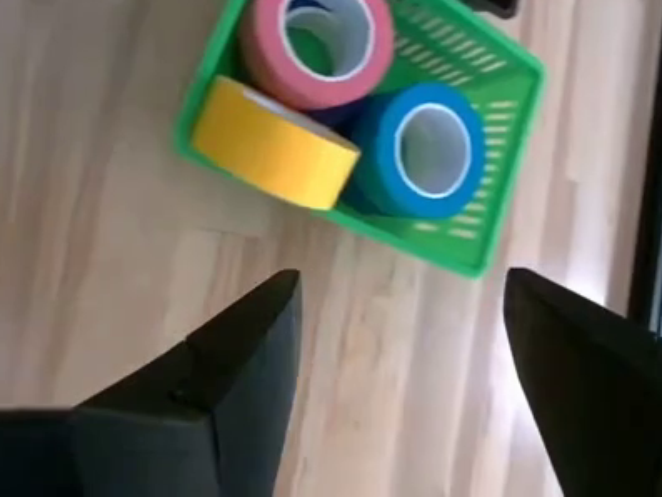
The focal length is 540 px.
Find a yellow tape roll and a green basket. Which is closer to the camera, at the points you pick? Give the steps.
Yellow tape roll: pixel (255, 137), depth ≈ 17.6 cm
Green basket: pixel (452, 49), depth ≈ 26.4 cm
Depths: 17.6 < 26.4
Answer: yellow tape roll
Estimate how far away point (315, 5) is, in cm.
23.5
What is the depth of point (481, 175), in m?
0.253
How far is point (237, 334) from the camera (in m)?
0.077
